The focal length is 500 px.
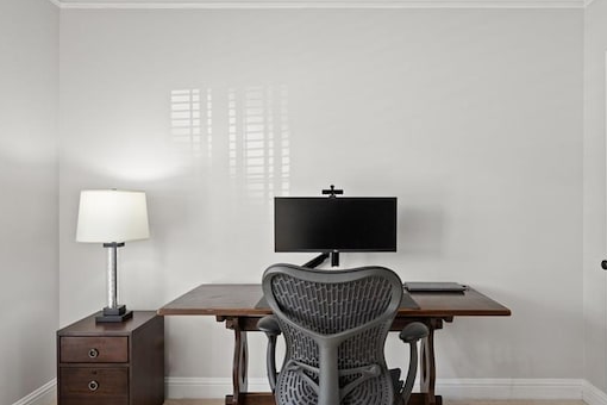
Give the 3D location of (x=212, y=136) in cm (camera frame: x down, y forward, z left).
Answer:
(-43, 324, 59)

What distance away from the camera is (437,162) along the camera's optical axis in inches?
126

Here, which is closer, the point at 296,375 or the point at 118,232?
the point at 296,375

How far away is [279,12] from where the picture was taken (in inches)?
128

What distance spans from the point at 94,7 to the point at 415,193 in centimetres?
243

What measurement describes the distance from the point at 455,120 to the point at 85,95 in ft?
7.93

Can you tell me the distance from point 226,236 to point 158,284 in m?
0.55

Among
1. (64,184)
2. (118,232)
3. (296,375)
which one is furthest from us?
(64,184)

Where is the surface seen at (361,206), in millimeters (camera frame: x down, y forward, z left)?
(25, 2961, -343)

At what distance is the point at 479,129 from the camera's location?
320 centimetres

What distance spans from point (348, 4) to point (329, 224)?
145 centimetres

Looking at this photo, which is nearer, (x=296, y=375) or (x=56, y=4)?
(x=296, y=375)

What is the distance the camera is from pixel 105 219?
275 centimetres

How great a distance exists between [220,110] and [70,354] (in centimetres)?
169

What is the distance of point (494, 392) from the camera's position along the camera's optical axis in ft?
10.5

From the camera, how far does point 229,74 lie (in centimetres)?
325

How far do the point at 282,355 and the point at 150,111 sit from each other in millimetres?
1807

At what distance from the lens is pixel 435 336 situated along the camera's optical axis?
3.22 m

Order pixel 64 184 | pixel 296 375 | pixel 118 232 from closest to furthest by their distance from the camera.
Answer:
1. pixel 296 375
2. pixel 118 232
3. pixel 64 184

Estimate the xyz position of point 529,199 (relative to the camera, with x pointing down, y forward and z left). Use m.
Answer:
(-0.02, 3.19, -1.44)

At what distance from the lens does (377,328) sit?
1.97 metres

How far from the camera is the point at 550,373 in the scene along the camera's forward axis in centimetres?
320
